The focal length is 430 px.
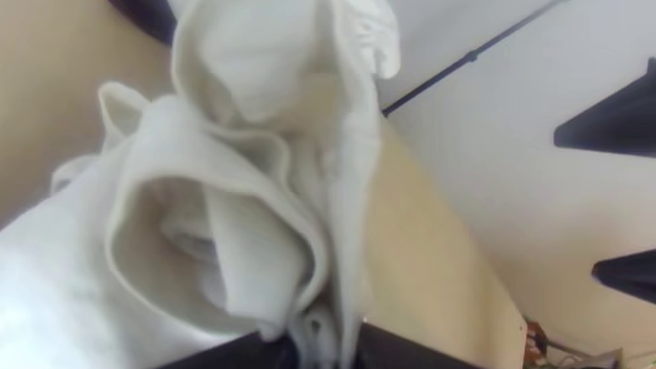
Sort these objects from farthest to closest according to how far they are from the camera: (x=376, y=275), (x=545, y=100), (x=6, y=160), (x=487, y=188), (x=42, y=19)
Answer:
1. (x=487, y=188)
2. (x=545, y=100)
3. (x=376, y=275)
4. (x=42, y=19)
5. (x=6, y=160)

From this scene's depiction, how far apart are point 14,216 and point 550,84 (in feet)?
5.184

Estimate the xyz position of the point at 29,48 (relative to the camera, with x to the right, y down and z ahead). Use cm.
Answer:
(-20.6, -9.9, 23.3)

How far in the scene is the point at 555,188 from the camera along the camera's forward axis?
157.2cm

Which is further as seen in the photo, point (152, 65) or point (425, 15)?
point (425, 15)

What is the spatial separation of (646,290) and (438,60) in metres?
1.583

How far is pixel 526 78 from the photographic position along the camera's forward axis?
1399 millimetres

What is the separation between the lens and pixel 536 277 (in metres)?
1.839

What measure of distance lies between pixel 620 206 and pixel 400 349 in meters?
1.837

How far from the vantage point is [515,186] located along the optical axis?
1.650m

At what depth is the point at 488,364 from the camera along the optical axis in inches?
18.22

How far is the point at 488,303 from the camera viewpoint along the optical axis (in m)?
0.527

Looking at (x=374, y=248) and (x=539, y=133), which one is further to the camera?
(x=539, y=133)

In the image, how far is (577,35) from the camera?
123.3 cm

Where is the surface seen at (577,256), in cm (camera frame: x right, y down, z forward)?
(113.3, 30.8, 168.0)

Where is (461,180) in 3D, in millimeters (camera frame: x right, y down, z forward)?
(562, -23, 1748)

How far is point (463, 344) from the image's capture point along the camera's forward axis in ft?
1.442

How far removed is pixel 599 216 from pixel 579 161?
0.278 meters

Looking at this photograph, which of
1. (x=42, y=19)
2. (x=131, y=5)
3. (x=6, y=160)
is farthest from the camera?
(x=131, y=5)

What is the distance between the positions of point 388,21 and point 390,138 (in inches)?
6.17

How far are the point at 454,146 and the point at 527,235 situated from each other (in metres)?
0.533

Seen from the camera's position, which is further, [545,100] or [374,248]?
[545,100]

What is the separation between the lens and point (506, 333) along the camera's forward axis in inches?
20.86
